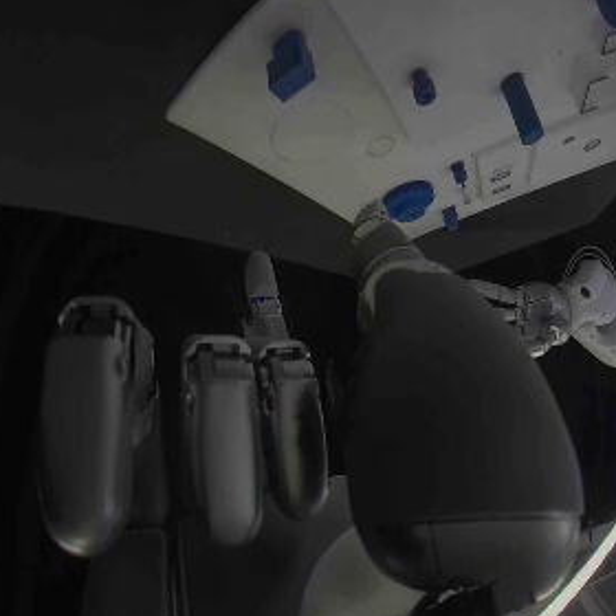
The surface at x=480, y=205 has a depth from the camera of 37cm.
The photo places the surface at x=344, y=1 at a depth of 10cm.
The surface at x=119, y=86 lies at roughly 13cm from the camera.
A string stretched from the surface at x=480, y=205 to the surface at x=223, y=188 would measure 34cm.
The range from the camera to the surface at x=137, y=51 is 12cm.
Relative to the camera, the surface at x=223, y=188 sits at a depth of 25cm.
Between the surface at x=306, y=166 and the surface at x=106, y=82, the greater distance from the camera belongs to the surface at x=306, y=166.
